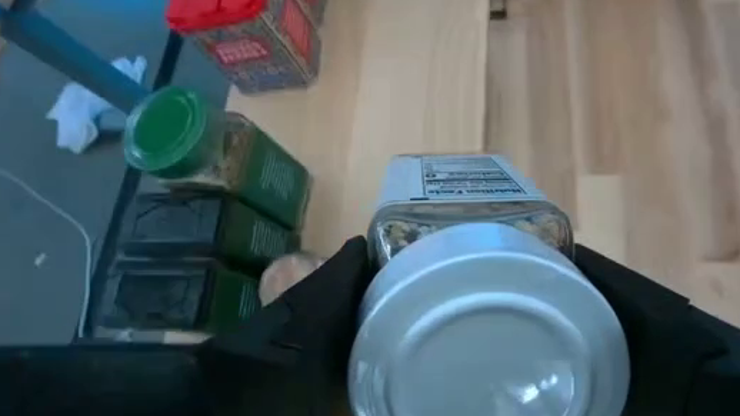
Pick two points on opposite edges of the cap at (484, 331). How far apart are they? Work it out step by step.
True size ≈ 4.0 cm
Endpoints: (359, 331), (622, 331)
Size in the image = 622 − 359 = 263 px
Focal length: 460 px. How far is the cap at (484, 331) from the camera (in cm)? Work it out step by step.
Depth = focal length × true size / size in the image = 460 × 4.0 / 263 = 7.0 cm
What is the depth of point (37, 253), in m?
1.524
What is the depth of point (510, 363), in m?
0.070
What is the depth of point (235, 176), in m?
0.224
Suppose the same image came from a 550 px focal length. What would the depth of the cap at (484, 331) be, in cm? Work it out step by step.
Depth = focal length × true size / size in the image = 550 × 4.0 / 263 = 8.4 cm
